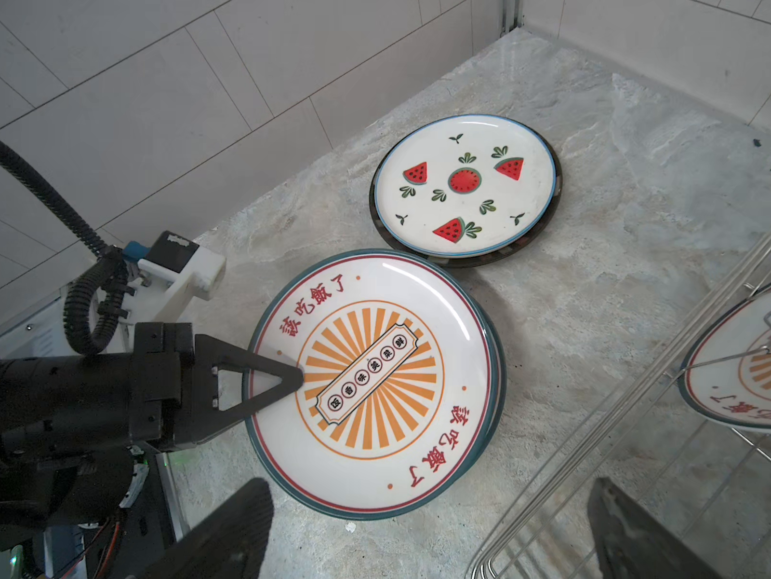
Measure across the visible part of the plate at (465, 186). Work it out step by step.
Physical span: about 21.9 cm
Edge pixels: (381, 162), (552, 214)
Span in pixels = sqrt((552 - 381)^2 + (214 - 162)^2) = 179 px
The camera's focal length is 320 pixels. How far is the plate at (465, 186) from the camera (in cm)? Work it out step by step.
Distance = focal length * physical span / span in pixels = 320 * 21.9 / 179 = 39.2 cm
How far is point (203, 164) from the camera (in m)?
0.464
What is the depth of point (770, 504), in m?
0.234
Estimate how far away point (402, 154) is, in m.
0.421
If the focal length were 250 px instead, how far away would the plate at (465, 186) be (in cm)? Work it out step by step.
Distance = focal length * physical span / span in pixels = 250 * 21.9 / 179 = 30.6 cm
